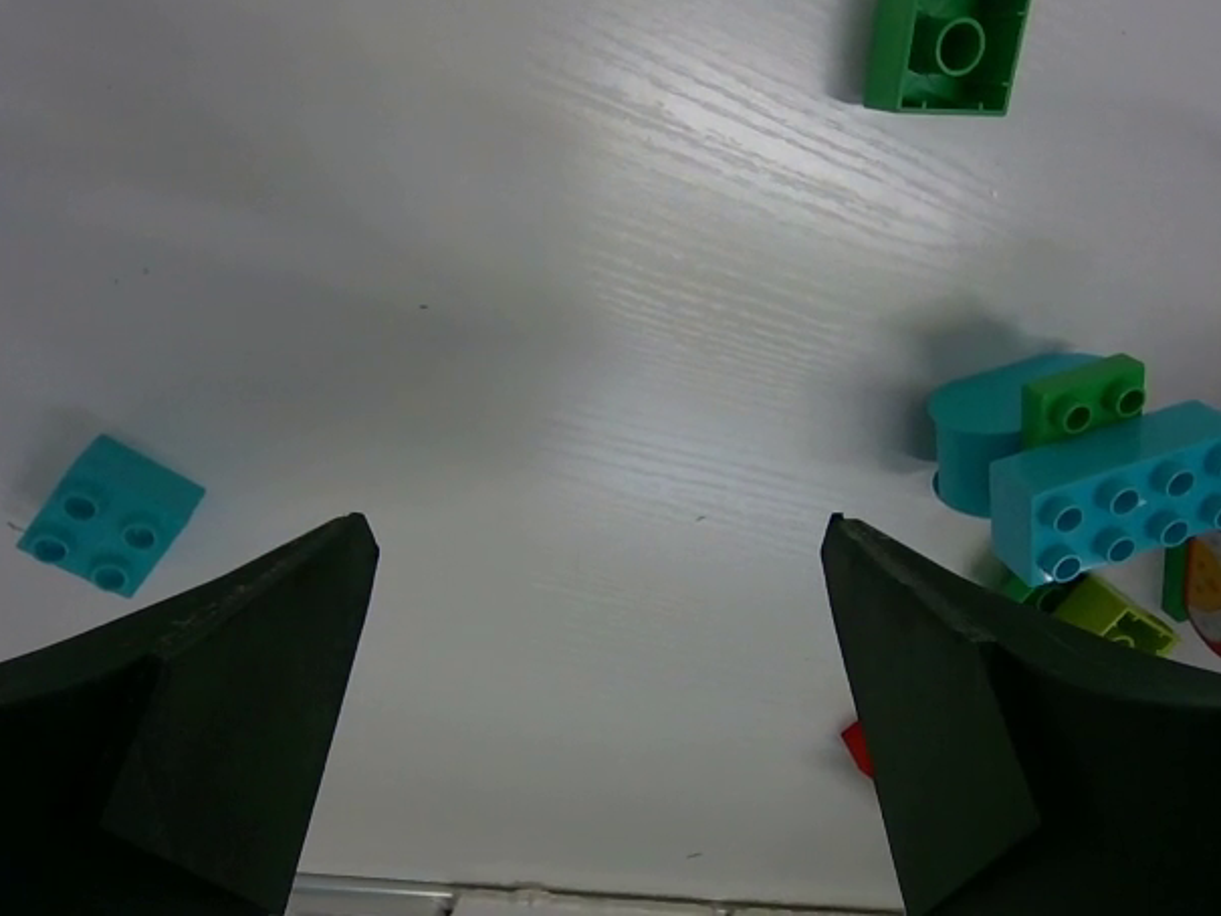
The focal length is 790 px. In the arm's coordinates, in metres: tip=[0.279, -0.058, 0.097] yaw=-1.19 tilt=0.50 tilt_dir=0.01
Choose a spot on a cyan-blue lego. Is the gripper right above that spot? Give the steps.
Cyan-blue lego: at (109, 521)
Spot straight below the gripper: (544, 372)
Error right in the image ≈ -0.119 m
Error up in the image ≈ -0.029 m
Image right, in the arm's axes = (cos(yaw), sin(yaw)) = (cos(-1.19), sin(-1.19)) = (0.372, -0.928)
Image up, in the arm's axes = (-sin(yaw), cos(yaw)) = (0.928, 0.372)
Move = error right × image right + error up × image up = -0.119 × (0.372, -0.928) + (-0.029) × (0.928, 0.372) = (-0.071, 0.100) m
Goal = tip + move = (0.279, -0.058) + (-0.071, 0.100) = (0.208, 0.042) m
Length of the move = √((-0.071)² + 0.100²) = 0.123 m
Lined up (within 0.02 m)? 0.123 ≥ 0.02, so no
